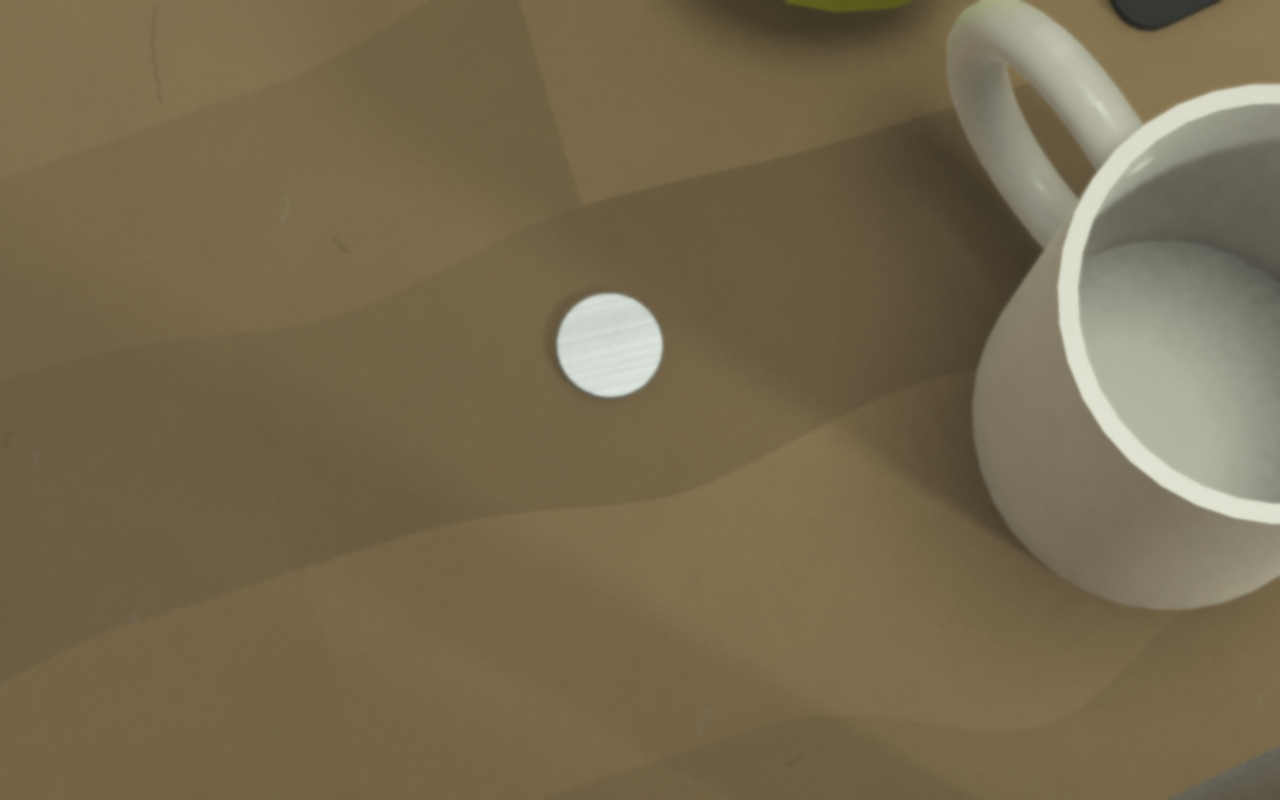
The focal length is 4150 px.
**Question:** Length of the straight line joining the mug located at (x=1140, y=320) and the coin located at (x=609, y=346) (centimeters)? Reply in plain English.
**Answer:** The actual distance between the mug located at (x=1140, y=320) and the coin located at (x=609, y=346) is close to 9.3 centimetres.

**Question:** Estimate the coin's real width, not how big it looks in the image. In centimeters, please. Reply in plain English.
**Answer:** The width across the coin works out to 1.8 centimetres.

**Question:** Give me the range from the camera to the mug. In centimeters, please. Reply in plain English.
**Answer:** From the viewpoint of this photo, the mug is 72.5 centimetres away.

